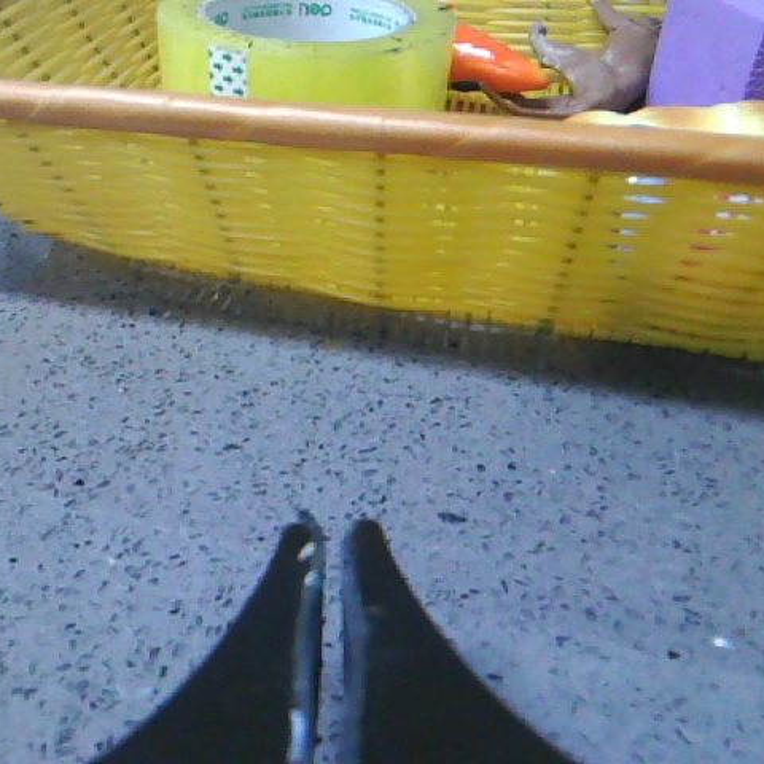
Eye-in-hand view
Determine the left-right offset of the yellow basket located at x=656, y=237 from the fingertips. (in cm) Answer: 7.4 cm right
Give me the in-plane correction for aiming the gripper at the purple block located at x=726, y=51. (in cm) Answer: 14.8 cm right; 7.7 cm up
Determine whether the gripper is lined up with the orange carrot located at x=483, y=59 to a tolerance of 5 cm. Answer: nope
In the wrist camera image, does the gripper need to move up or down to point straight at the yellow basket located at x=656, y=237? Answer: up
